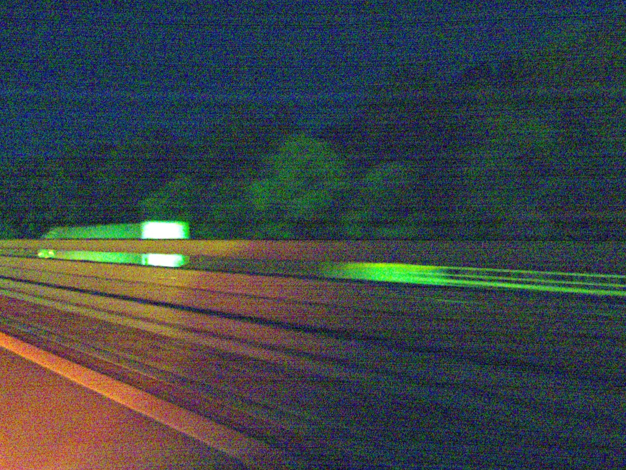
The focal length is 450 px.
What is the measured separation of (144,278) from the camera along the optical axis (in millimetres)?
25902

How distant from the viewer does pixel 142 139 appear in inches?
2678

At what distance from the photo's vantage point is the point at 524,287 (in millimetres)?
2636

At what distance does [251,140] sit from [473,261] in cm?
5293

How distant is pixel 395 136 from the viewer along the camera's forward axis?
4221cm

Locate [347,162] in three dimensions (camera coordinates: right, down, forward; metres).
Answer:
(3.19, -6.65, 42.73)

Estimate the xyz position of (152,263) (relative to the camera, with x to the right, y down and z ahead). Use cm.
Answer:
(-181, 31, 492)

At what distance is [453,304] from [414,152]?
4558cm

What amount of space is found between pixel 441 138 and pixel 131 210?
4835 cm

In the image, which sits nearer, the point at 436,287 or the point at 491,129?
the point at 436,287

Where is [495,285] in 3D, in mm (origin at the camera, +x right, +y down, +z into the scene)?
(1060, 284, 2734)

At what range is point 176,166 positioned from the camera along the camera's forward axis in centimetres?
6894

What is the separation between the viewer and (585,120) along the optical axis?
118 feet

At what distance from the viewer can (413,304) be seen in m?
9.84

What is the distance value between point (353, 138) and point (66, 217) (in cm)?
5257

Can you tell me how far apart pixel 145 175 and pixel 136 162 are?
2.31 metres

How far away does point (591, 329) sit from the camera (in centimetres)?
239

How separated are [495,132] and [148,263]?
1330 inches

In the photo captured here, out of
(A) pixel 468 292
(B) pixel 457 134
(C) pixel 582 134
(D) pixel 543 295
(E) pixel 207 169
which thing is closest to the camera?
(D) pixel 543 295

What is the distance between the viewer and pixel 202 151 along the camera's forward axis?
5731 cm

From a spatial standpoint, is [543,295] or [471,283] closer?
[543,295]

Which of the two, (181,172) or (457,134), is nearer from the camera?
(457,134)

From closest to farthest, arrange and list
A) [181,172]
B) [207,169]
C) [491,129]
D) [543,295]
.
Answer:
1. [543,295]
2. [491,129]
3. [207,169]
4. [181,172]
